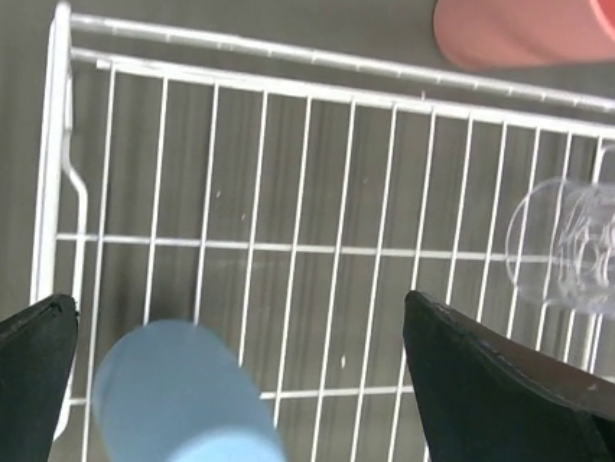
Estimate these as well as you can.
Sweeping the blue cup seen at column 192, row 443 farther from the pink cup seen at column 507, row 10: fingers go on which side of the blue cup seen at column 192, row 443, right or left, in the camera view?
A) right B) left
A
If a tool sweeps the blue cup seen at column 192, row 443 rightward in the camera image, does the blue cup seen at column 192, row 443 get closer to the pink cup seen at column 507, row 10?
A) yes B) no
A
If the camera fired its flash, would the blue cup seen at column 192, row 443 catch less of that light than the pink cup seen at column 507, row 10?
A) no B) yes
A
